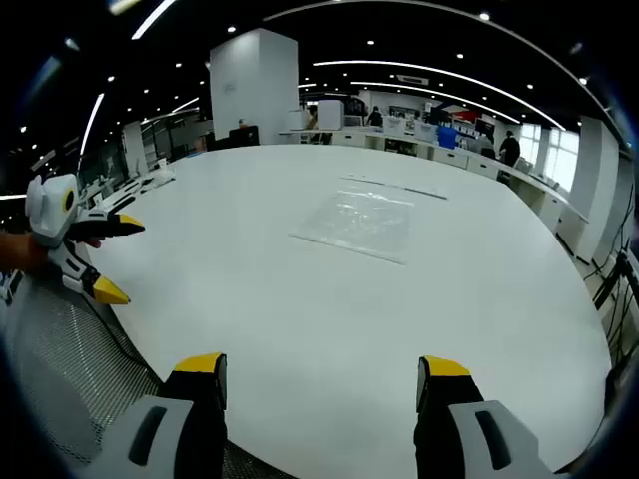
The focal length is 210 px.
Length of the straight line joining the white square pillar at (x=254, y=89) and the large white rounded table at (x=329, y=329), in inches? Estimated: 124.0 in.
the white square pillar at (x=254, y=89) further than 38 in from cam Yes
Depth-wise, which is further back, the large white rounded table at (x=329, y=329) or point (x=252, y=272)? Point (x=252, y=272) is deeper.
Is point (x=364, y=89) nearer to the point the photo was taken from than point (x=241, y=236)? No
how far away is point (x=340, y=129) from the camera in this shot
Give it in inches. Roughly 89.6 in from the viewpoint.
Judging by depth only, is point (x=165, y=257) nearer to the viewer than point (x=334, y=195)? Yes
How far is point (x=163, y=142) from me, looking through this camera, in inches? 150.1 in, roughly.
